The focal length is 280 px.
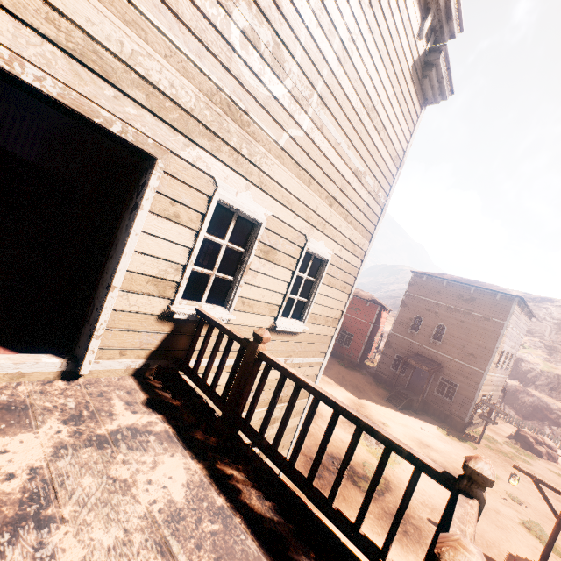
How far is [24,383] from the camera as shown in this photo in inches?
97.6

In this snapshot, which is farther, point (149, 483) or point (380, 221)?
point (380, 221)

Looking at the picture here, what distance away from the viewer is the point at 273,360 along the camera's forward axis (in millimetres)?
2658

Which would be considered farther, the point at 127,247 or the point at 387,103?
the point at 387,103

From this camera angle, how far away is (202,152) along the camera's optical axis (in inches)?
121

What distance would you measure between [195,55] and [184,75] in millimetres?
228

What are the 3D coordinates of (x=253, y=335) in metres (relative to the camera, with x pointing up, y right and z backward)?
(-0.55, -0.27, -2.83)

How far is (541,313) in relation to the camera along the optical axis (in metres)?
51.9

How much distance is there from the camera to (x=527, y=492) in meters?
15.9

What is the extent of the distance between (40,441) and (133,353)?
4.06 feet

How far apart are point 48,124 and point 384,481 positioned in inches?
673

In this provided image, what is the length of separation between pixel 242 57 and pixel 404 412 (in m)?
24.1

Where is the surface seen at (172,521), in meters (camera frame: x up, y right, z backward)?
(-1.53, -0.69, -1.79)

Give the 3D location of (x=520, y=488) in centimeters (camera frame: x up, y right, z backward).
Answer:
(-1186, 1366, -1598)

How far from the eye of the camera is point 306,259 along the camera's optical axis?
24.9 ft

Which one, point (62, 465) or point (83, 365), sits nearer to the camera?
point (62, 465)

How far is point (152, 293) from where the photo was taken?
3.12 metres

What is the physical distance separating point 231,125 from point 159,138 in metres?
0.89

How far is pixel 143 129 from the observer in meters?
2.59

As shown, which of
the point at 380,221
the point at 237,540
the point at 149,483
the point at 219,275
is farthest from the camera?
the point at 380,221

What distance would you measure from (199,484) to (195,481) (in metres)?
0.03

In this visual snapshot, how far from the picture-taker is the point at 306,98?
3.89 meters

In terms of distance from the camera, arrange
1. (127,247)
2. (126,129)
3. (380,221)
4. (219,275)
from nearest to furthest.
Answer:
1. (126,129)
2. (127,247)
3. (219,275)
4. (380,221)
